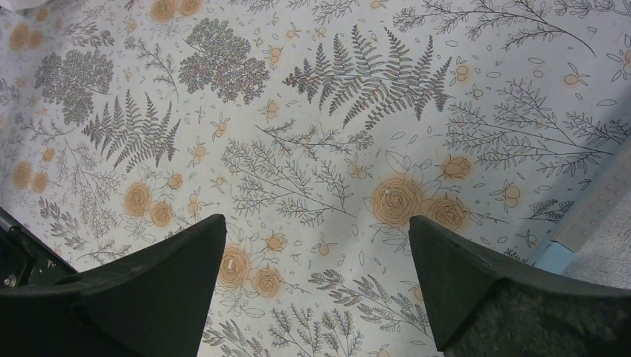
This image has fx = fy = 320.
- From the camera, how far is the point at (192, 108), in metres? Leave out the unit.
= 0.361
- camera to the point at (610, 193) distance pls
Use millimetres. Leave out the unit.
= 162
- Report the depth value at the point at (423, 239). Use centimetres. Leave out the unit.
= 12.8
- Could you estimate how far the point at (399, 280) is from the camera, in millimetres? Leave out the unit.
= 267
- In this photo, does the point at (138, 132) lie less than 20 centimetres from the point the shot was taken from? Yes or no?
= no
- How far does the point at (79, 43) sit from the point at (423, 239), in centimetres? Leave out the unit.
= 53.0
